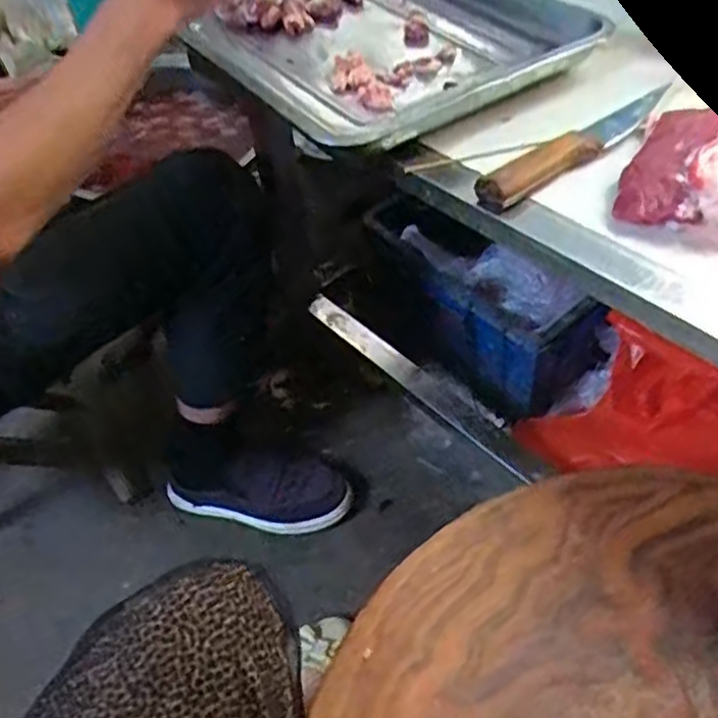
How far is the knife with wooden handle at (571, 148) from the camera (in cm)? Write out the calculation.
Endpoints: (475, 194), (669, 86)
Real size ≈ 18.4 cm
Size in the image = √((669 − 475)² + (194 − 86)²) = 222 px
Focal length ≈ 700 px
Distance from the camera = focal length × real size / size in the image = 700 × 18.4 / 222 = 58.0 cm
